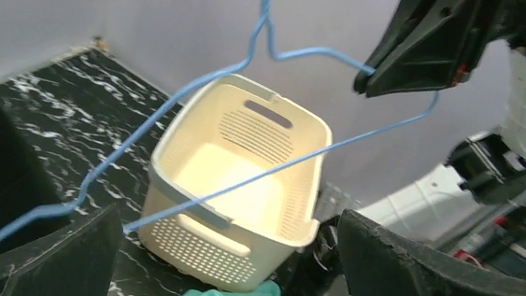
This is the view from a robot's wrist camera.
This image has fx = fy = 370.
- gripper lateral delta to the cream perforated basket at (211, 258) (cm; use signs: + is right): -3.0
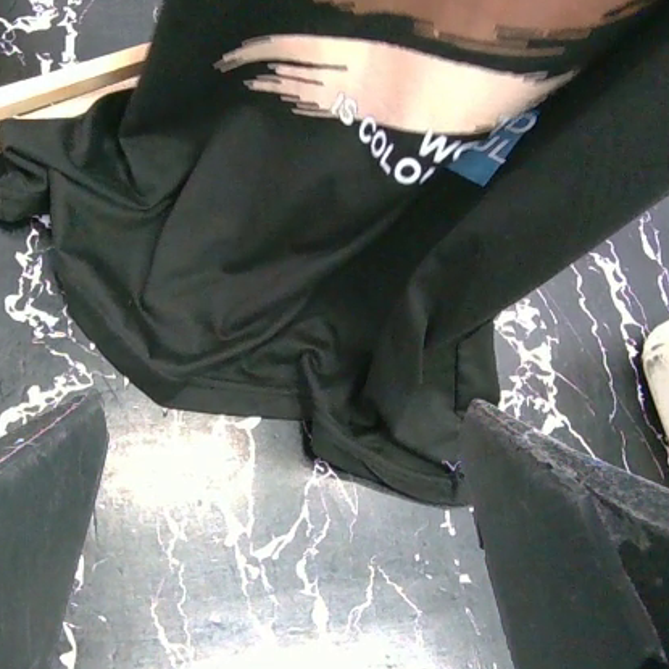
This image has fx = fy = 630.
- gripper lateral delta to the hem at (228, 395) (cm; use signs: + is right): -3.5
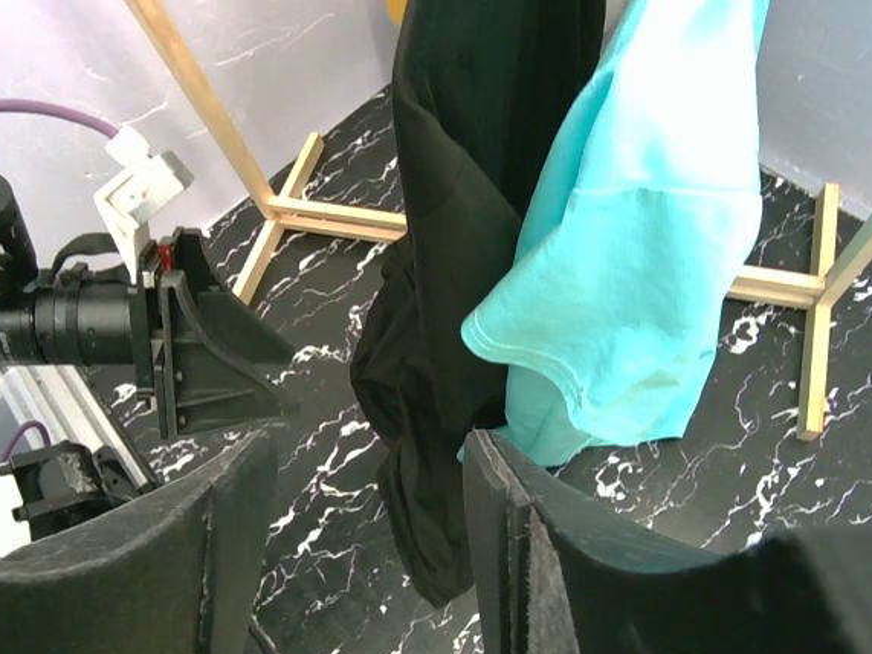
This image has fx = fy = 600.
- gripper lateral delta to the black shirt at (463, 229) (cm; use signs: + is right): +3.7
